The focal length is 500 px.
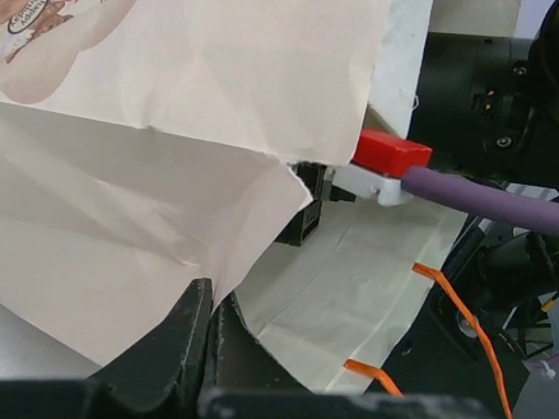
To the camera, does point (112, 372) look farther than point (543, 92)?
No

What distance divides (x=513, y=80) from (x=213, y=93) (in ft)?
0.396

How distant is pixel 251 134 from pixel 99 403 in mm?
96

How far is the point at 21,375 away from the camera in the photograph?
0.276 metres

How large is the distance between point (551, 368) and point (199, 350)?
0.552 meters

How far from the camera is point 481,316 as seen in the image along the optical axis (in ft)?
1.677

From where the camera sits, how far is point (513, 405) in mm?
484

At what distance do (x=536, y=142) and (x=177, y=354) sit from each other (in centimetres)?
16.1

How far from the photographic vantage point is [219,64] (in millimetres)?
132

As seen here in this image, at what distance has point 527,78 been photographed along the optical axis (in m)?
0.191

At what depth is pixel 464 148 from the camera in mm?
201

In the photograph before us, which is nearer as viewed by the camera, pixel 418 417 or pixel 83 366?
pixel 418 417

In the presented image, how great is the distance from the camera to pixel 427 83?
200 millimetres

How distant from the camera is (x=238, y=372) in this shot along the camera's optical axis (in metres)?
0.080

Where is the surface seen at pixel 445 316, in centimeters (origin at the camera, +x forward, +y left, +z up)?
(48.4, -15.5, -10.1)

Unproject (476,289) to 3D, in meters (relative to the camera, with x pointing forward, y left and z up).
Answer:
(0.516, -0.196, -0.081)

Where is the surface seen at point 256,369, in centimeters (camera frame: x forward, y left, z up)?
(8.2, 0.4, -2.7)

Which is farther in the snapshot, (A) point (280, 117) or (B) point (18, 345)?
(B) point (18, 345)

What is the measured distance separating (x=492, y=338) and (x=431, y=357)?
90 mm

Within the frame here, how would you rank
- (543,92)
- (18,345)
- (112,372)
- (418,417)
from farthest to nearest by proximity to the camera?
(18,345)
(543,92)
(112,372)
(418,417)

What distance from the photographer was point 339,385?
0.234m

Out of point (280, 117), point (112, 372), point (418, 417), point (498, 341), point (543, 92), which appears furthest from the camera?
point (498, 341)
